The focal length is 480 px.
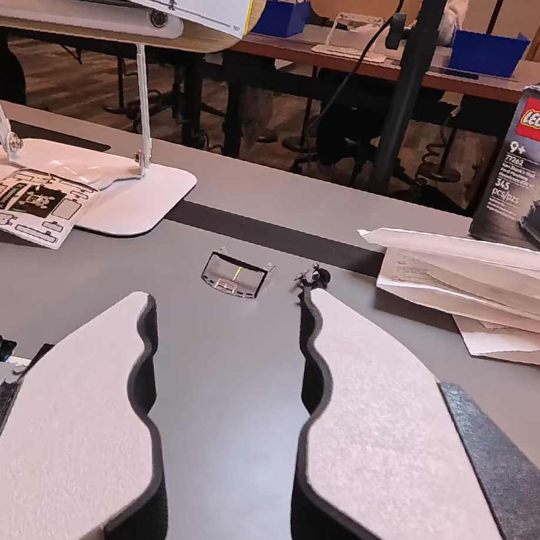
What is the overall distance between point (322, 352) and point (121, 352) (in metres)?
0.04

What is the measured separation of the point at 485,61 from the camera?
63.25 inches

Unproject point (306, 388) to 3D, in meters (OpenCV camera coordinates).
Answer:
(0.008, 0.028, 0.108)

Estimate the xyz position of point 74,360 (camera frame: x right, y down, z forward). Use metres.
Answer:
(-0.041, 0.019, 0.094)

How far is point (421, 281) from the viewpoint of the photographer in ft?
1.29

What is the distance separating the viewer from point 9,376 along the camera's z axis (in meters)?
0.22

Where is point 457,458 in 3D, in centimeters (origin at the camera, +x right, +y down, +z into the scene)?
(3.0, 3.1, 7.6)

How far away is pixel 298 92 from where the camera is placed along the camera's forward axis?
5.729 feet

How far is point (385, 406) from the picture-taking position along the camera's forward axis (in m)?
0.09

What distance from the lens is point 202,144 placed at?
7.404 feet

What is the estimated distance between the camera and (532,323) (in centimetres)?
34.5

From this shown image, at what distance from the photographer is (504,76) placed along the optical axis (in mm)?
1609

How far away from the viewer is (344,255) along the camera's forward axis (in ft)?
1.43
